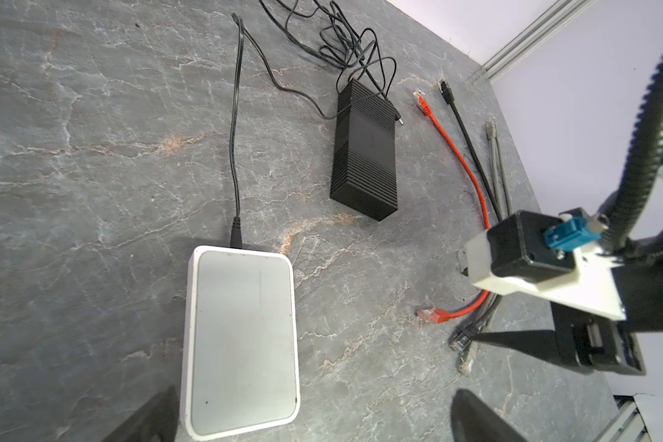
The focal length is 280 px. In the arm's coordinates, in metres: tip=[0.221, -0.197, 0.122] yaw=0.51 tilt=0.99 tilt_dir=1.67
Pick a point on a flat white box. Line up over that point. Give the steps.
Flat white box: at (241, 340)
Spot straight below the gripper: (224, 400)
Error right in the image ≈ 0.007 m
Error up in the image ≈ 0.031 m
Image right, in the arm's axes = (cos(yaw), sin(yaw)) = (cos(0.51), sin(0.51)) = (0.873, 0.488)
Image up, in the arm's axes = (-sin(yaw), cos(yaw)) = (-0.488, 0.873)
Move = error right × image right + error up × image up = 0.007 × (0.873, 0.488) + 0.031 × (-0.488, 0.873) = (-0.009, 0.030) m
New position = tip + move = (0.221, -0.197) + (-0.009, 0.030) = (0.212, -0.167) m
Distance to move = √((-0.009)² + 0.030²) = 0.031 m
Lined up to begin with (within 0.02 m)? 0.031 ≥ 0.02, so no
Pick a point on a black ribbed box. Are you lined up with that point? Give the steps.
Black ribbed box: at (365, 152)
Spot straight below the gripper: (224, 400)
Error right in the image ≈ 0.119 m
Error up in the image ≈ 0.208 m
Image right, in the arm's axes = (cos(yaw), sin(yaw)) = (cos(0.51), sin(0.51)) = (0.873, 0.488)
Image up, in the arm's axes = (-sin(yaw), cos(yaw)) = (-0.488, 0.873)
Move = error right × image right + error up × image up = 0.119 × (0.873, 0.488) + 0.208 × (-0.488, 0.873) = (0.002, 0.240) m
New position = tip + move = (0.221, -0.197) + (0.002, 0.240) = (0.223, 0.043) m
Distance to move = √(0.002² + 0.240²) = 0.240 m
Lined up (within 0.02 m)? 0.240 ≥ 0.02, so no
